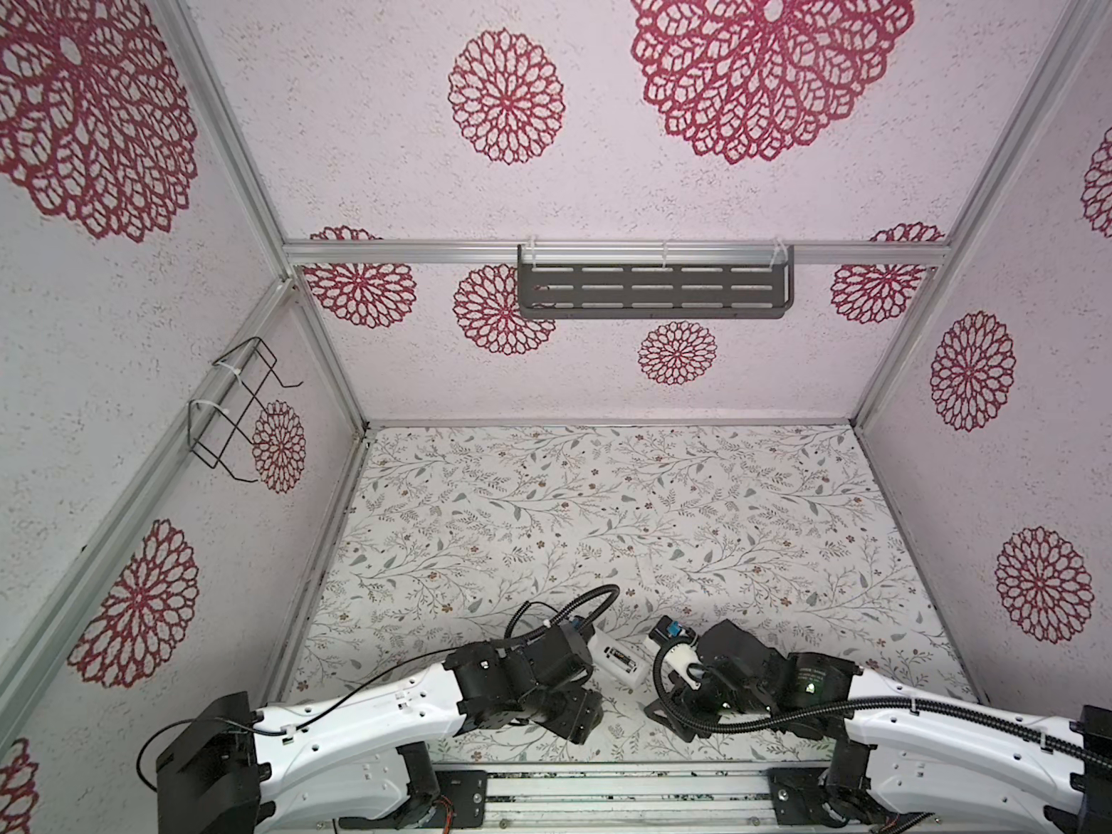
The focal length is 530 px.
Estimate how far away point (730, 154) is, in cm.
84.2
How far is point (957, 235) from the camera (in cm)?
92.2
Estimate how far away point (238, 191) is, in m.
0.844
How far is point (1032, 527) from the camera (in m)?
0.810
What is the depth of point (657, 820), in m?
0.747
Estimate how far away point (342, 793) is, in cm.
55.0
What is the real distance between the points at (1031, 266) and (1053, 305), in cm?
8.2
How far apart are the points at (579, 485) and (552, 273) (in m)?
0.424
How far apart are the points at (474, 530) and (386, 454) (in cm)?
29.7
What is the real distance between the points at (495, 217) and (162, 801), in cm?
88.1
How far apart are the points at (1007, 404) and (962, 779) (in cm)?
60.2
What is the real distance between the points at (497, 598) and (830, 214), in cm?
89.2
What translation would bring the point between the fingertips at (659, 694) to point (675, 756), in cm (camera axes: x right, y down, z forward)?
2.8, 10.3, 2.3
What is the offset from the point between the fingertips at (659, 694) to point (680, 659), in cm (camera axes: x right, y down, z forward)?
1.7, -7.9, -7.9
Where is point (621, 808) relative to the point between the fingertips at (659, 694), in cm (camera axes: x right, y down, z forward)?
-5.7, 15.2, -2.2
